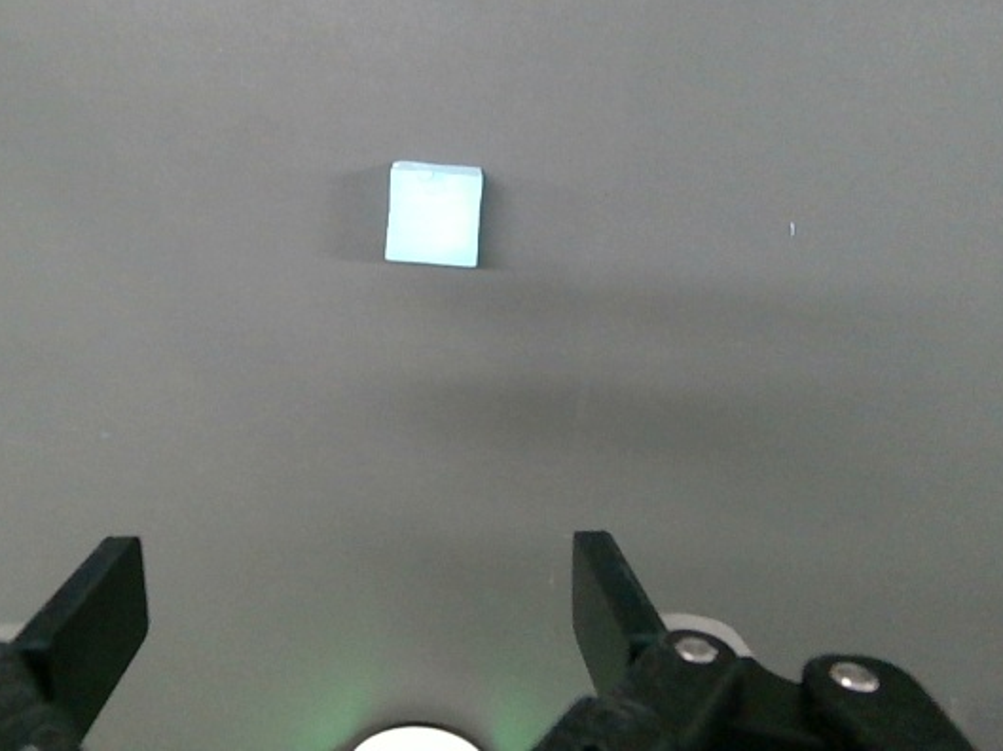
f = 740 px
grip width for the block near (x=433, y=196) (meters):
0.056
